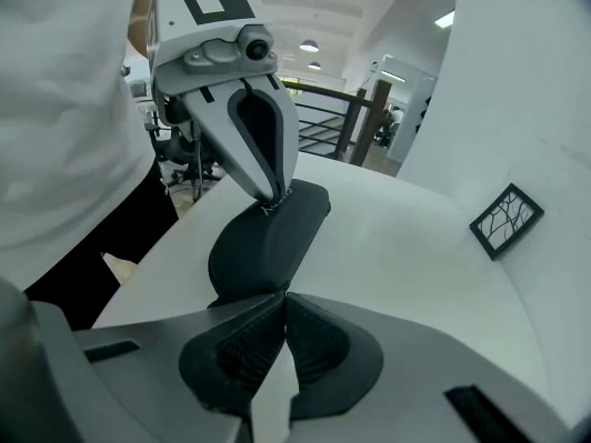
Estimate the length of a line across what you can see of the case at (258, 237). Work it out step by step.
Physical size ≈ 6.8 cm
Opposite edges: (230, 222), (302, 260)
Apparent size = √((302 − 230)² + (260 − 222)²) = 81 px
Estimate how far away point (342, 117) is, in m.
1.859
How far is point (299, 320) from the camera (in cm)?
9.1
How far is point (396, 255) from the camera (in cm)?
20.6
